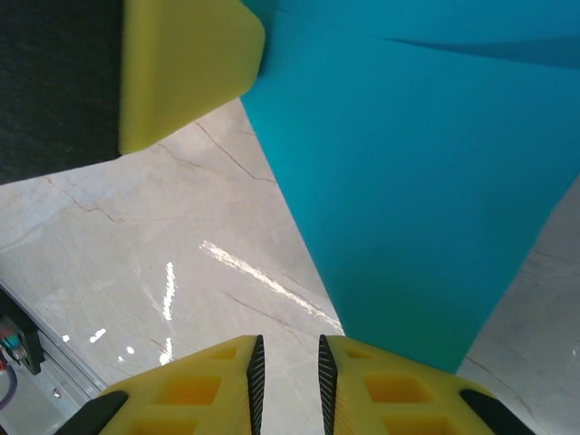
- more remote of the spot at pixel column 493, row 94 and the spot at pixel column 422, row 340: the spot at pixel column 422, row 340
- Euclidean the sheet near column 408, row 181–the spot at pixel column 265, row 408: 0.114 m
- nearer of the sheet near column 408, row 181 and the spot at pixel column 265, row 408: the sheet near column 408, row 181
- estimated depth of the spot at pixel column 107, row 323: 0.206 m
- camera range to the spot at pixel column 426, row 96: 0.069 m
